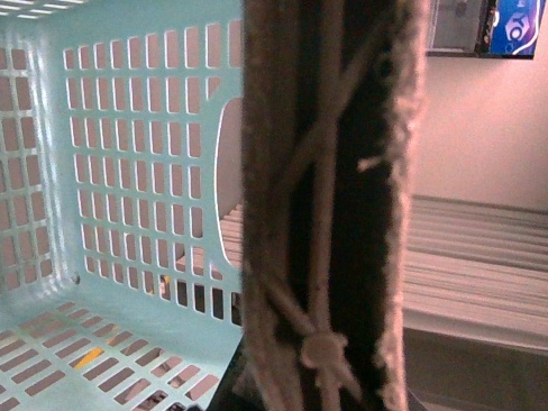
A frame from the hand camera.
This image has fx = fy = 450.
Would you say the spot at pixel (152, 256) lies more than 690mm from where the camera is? nope
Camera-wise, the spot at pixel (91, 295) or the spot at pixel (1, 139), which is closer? spot at pixel (1, 139)
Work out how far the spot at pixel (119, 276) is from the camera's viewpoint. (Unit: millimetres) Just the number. 337
